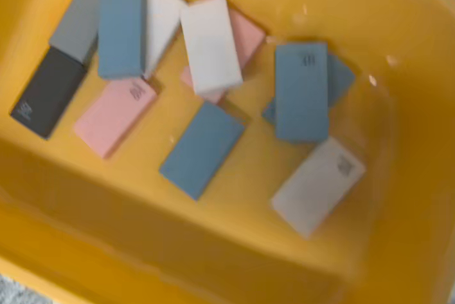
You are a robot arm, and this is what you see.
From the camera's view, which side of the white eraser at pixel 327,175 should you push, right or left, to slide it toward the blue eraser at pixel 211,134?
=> Right.
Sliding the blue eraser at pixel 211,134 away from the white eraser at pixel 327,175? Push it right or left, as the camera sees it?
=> Left.
